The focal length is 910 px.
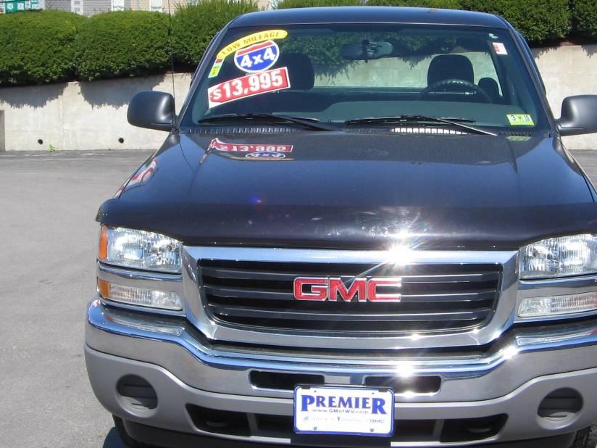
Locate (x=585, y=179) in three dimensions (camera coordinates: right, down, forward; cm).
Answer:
(114, -18, 360)

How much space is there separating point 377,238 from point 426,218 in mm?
195

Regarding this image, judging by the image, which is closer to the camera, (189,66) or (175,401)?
(175,401)

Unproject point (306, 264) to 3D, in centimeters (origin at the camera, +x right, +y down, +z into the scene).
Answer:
(3, 14, 308)

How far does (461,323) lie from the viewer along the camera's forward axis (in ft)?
10.2

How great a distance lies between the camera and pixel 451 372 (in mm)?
3018

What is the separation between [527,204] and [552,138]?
1037mm

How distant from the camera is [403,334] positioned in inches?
122

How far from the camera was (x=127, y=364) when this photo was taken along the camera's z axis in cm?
324

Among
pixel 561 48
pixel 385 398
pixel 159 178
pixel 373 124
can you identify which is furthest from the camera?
pixel 561 48

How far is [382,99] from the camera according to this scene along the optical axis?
4555 millimetres

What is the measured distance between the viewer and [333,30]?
16.3 feet

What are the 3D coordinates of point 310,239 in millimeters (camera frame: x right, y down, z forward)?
(40, 53, 3072)

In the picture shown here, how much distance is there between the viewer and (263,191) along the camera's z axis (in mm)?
3347

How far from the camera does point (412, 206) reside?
316 centimetres

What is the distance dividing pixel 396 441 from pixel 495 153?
1.35m

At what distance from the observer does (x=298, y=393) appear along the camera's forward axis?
3042 mm

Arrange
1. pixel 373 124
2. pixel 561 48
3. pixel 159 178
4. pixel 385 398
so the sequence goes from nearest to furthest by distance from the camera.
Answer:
pixel 385 398
pixel 159 178
pixel 373 124
pixel 561 48

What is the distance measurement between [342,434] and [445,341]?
47 cm

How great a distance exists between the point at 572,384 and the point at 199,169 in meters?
1.63

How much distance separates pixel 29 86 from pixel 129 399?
1697cm

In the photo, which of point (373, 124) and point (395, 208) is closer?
point (395, 208)

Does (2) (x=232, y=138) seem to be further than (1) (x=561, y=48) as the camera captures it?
No
